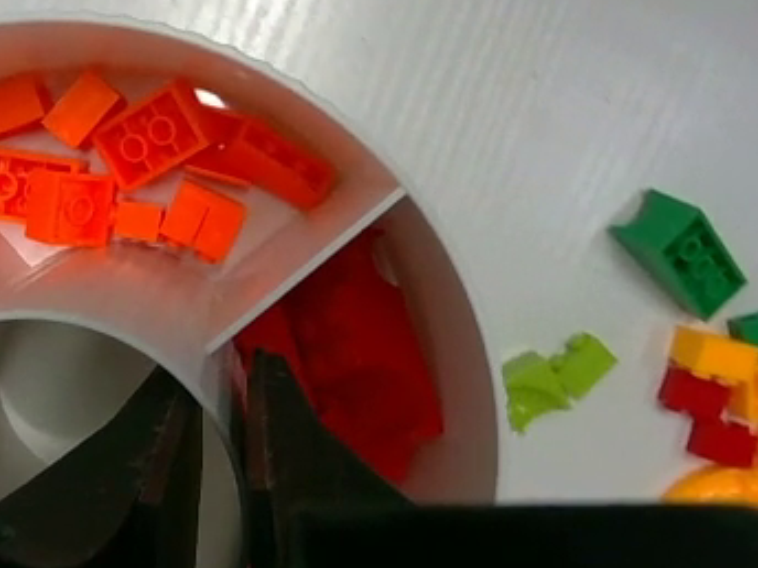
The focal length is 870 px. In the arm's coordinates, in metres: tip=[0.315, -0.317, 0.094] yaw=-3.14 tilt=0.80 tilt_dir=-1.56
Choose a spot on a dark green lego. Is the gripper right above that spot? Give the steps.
Dark green lego: pixel (668, 236)
Going straight down, the gripper lands at: (241, 312)
Offset right in the picture ≈ 0.109 m
Offset up in the picture ≈ 0.020 m
Picture right, in the arm's axes = (cos(yaw), sin(yaw)) = (cos(-3.14), sin(-3.14)) = (-1.000, -0.002)
Picture up, in the arm's axes = (-sin(yaw), cos(yaw)) = (0.002, -1.000)
Move = offset right × picture right + offset up × picture up = 0.109 × (-1.000, -0.002) + 0.020 × (0.002, -1.000) = (-0.109, -0.020) m
Goal = tip + move = (0.315, -0.317) + (-0.109, -0.020) = (0.206, -0.337) m
Length of the move = √((-0.109)² + (-0.020)²) = 0.111 m
Lined up (within 0.02 m)? 0.111 ≥ 0.02, so no
